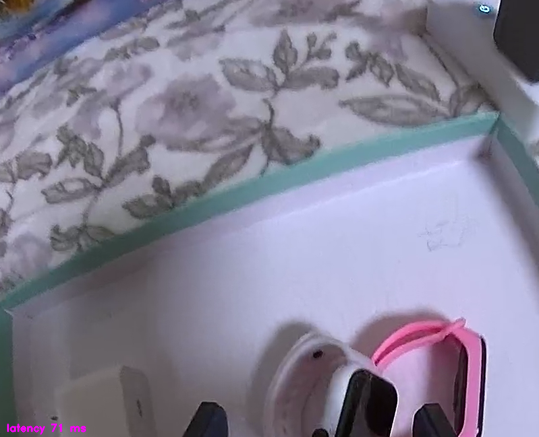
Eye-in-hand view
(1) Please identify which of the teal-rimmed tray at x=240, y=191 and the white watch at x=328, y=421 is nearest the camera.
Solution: white watch
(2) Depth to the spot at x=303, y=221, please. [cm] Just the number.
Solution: 20.1
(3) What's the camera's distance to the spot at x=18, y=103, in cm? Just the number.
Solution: 35.8
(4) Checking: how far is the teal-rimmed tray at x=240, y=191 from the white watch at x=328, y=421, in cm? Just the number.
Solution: 10.9
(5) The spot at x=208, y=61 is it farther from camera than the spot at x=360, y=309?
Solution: yes
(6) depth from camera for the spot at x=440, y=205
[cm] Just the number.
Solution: 18.7
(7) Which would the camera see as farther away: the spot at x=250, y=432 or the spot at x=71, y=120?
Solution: spot at x=71, y=120
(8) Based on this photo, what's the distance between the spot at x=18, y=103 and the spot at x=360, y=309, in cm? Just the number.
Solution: 38.7
